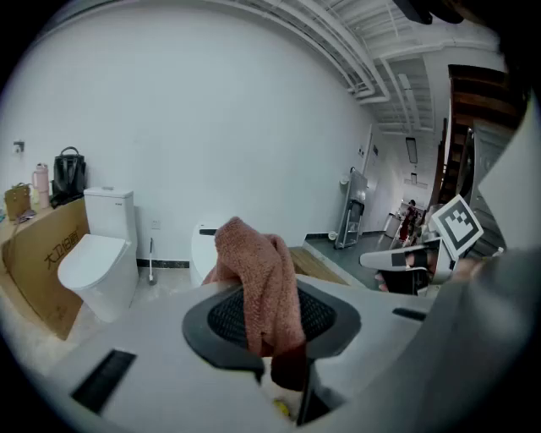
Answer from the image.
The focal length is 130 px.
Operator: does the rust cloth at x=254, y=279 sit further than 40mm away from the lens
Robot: yes
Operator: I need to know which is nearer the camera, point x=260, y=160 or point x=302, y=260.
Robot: point x=260, y=160
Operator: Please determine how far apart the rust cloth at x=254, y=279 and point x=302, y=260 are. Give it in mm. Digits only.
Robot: 1393
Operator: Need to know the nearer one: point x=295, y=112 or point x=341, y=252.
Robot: point x=295, y=112
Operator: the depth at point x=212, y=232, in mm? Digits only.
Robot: 812
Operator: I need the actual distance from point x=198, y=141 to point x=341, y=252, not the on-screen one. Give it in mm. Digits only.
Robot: 1946
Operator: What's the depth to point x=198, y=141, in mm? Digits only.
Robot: 756
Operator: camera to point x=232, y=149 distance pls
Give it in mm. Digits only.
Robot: 893
